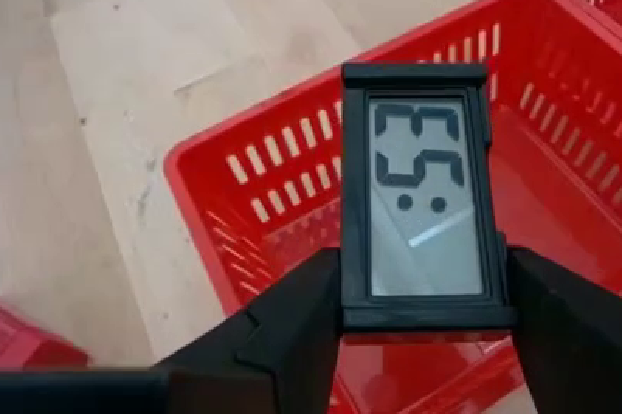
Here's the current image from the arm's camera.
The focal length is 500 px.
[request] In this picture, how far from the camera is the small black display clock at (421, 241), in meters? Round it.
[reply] 0.10 meters
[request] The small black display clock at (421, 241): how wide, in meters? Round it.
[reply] 0.03 meters
